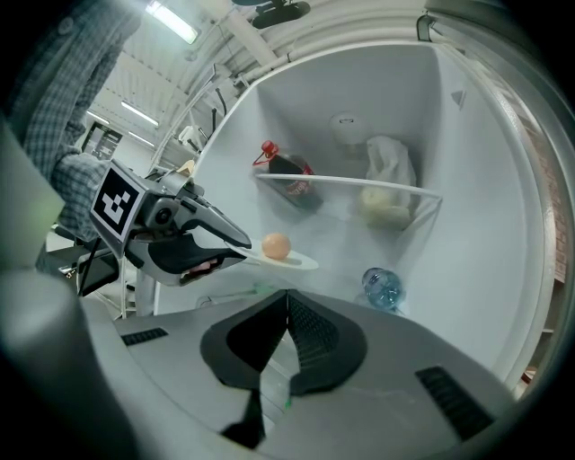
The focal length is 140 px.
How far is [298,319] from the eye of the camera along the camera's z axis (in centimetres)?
8.8

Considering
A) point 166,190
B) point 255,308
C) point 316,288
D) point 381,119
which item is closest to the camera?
point 255,308

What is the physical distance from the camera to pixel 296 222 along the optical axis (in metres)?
0.586

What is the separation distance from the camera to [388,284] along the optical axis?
21.4 cm

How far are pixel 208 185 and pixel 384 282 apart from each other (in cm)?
42.0

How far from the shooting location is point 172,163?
1.262m

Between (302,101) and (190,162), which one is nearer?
(302,101)

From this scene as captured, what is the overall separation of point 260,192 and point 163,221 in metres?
0.304

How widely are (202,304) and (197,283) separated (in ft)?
0.204

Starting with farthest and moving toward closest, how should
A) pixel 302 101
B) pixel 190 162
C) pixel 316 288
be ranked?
pixel 190 162, pixel 316 288, pixel 302 101

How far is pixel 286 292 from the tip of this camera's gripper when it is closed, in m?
0.007

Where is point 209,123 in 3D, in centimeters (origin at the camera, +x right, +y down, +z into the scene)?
(-76.2, -100.7, 101.3)

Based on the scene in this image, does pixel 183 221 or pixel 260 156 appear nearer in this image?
pixel 183 221

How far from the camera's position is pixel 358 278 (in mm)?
411

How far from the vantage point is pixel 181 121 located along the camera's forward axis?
1024 millimetres

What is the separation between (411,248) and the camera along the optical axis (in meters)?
0.237

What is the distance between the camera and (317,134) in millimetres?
381

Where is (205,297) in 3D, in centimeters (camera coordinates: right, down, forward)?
(-23.1, 19.4, 31.8)

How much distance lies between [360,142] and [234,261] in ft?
1.463

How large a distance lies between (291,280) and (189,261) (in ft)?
1.495

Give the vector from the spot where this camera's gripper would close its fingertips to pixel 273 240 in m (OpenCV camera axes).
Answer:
(-0.015, -0.035, 0.088)

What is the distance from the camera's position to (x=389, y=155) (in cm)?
26.5

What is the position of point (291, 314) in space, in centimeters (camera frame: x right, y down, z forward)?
(0.2, 6.8, 9.7)

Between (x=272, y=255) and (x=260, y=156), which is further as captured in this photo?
(x=260, y=156)

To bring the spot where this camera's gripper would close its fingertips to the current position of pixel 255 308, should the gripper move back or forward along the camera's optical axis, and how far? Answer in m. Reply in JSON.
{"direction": "back", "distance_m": 0.029}

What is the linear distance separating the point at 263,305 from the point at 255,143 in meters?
0.386

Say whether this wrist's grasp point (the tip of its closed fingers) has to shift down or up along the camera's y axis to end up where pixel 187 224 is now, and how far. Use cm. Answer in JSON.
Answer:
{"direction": "up", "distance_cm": 5.8}
